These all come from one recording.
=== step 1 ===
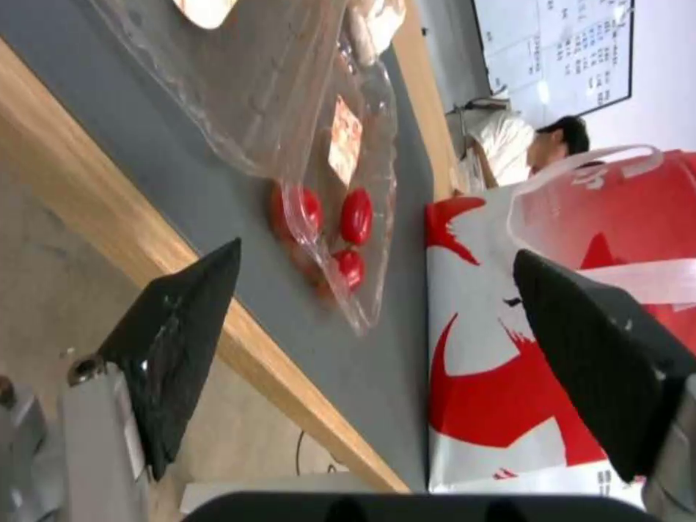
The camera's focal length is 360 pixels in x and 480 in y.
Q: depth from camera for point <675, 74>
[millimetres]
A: 2466 millimetres
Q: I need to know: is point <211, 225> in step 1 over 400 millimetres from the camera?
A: no
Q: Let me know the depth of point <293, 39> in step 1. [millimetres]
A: 236 millimetres
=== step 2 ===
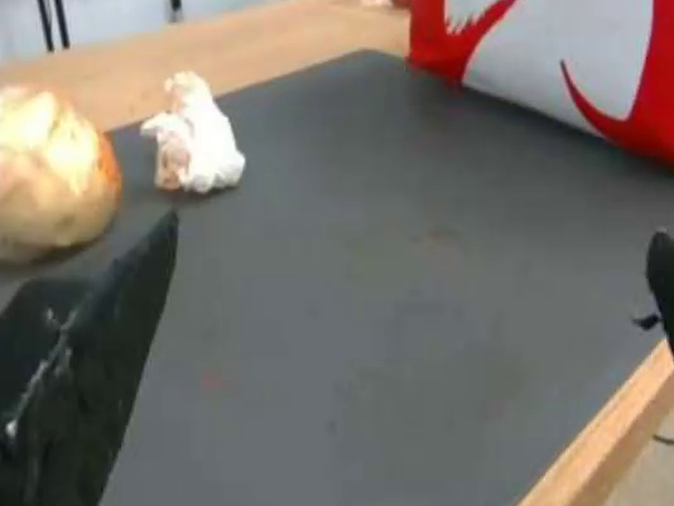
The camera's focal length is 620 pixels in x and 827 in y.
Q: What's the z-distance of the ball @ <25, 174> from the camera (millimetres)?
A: 305 millimetres
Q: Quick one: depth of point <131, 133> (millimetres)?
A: 468 millimetres
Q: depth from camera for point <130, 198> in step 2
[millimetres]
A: 386 millimetres
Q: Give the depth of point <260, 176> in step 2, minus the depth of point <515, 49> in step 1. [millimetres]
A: -2385 millimetres
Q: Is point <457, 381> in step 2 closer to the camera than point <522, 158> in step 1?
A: yes
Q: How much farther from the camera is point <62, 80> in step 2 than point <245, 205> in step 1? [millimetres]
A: 407 millimetres
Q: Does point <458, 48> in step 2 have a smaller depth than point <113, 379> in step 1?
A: no
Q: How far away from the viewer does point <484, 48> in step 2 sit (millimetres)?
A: 459 millimetres
